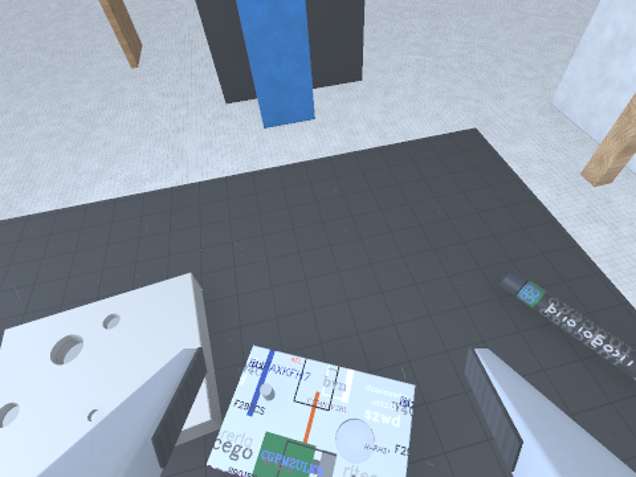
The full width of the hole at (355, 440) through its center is 2cm.
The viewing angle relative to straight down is 38°.
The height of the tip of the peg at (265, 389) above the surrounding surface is 1cm.
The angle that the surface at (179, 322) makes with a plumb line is 90°.
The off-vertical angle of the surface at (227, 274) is 90°.
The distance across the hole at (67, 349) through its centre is 2cm.
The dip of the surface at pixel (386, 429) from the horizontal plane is 0°.
